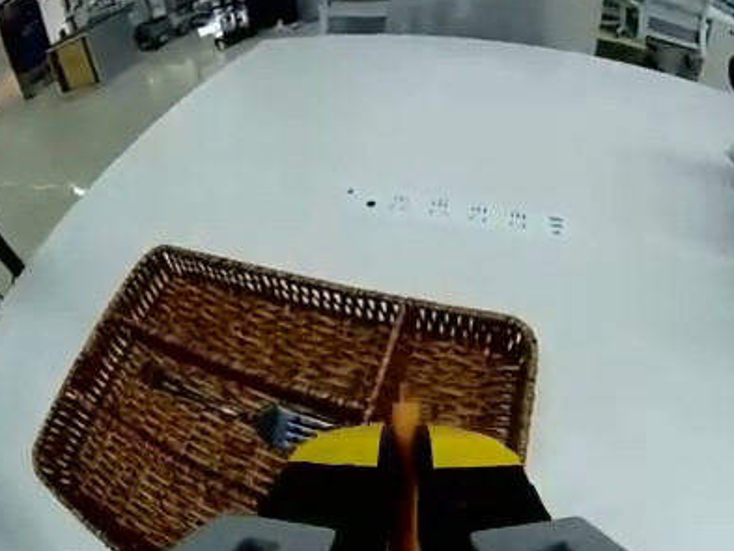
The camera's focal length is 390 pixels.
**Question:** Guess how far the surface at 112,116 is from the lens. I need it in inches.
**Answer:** Around 113.8 in.

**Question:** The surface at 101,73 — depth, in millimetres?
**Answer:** Depth: 3497 mm.

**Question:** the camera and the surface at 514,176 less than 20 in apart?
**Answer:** yes

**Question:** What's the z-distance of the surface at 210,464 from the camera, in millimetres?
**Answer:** Estimated at 259 mm.

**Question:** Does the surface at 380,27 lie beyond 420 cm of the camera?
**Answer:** no

